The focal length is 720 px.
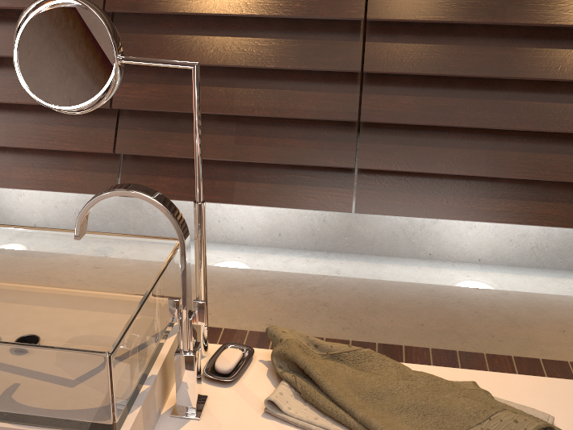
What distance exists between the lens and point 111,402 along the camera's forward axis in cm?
90

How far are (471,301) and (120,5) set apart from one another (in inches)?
67.1

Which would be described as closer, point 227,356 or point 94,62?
point 94,62

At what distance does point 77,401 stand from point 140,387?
11 centimetres

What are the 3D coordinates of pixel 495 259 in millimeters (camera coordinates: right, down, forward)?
(879, 186, 3057)

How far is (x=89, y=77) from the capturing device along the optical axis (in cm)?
108

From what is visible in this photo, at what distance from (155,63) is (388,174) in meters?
1.91

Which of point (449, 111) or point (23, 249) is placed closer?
point (23, 249)

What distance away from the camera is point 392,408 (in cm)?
106

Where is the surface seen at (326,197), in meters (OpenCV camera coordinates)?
(0.16, -0.07, 2.88)

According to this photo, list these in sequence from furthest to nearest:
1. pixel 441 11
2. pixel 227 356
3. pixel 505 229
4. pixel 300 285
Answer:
pixel 505 229 → pixel 300 285 → pixel 441 11 → pixel 227 356

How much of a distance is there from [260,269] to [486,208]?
93cm

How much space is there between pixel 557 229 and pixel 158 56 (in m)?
1.75

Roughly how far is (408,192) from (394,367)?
1753mm

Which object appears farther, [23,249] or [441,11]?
[441,11]

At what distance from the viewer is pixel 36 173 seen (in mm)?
3014

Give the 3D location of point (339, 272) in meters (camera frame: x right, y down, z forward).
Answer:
(0.22, 0.24, 2.97)

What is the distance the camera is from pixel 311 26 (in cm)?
268

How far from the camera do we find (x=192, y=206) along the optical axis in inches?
124

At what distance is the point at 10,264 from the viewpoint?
123cm

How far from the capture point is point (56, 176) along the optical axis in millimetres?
3004

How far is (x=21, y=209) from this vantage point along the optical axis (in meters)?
3.26

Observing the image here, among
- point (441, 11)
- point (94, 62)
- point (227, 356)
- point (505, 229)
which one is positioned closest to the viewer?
point (94, 62)
